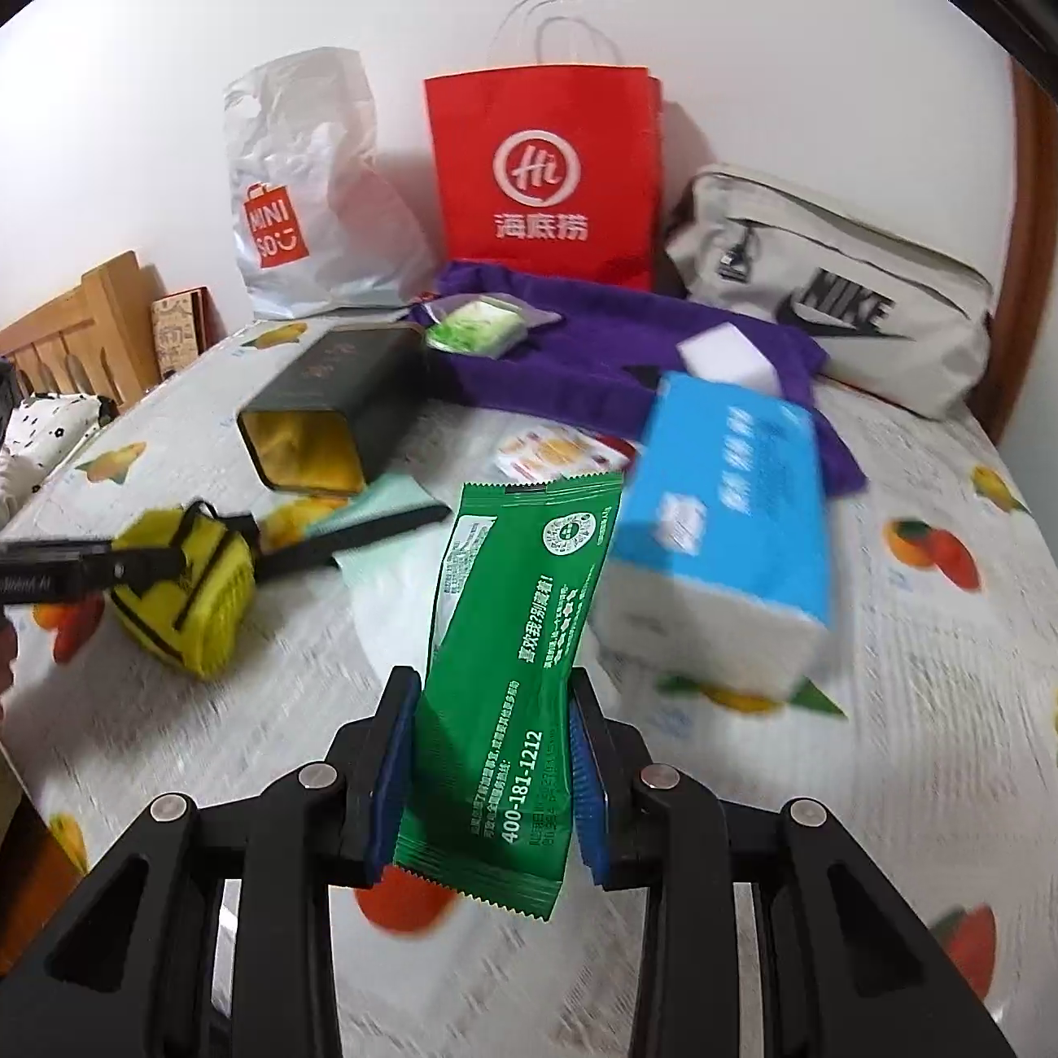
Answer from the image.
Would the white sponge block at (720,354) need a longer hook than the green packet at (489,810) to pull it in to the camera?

Yes.

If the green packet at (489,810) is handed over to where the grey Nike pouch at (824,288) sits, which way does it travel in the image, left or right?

Right.

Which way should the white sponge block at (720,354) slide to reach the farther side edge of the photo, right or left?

Left.

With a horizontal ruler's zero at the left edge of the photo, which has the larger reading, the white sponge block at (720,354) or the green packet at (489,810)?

The white sponge block.

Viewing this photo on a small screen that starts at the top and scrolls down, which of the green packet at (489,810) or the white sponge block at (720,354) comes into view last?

The green packet.

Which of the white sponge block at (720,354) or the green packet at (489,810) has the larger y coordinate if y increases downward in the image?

The green packet.

